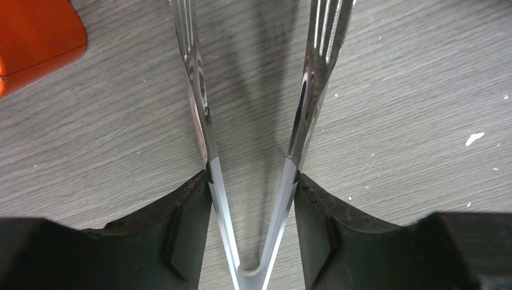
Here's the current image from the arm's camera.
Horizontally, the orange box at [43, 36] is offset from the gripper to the left.
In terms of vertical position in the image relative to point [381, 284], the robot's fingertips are further up.
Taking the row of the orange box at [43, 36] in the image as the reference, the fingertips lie below it.
